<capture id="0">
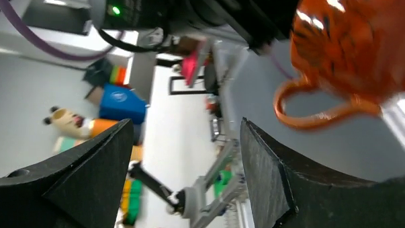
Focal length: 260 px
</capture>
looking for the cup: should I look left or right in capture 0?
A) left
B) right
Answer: B) right
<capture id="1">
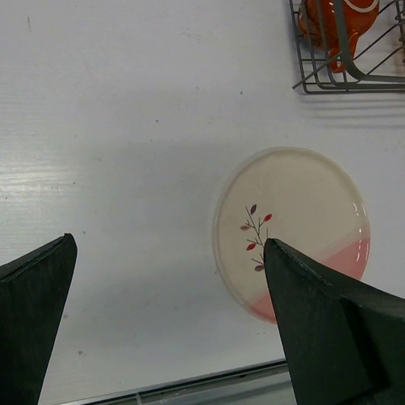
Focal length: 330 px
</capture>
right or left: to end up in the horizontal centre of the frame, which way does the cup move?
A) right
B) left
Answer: B) left
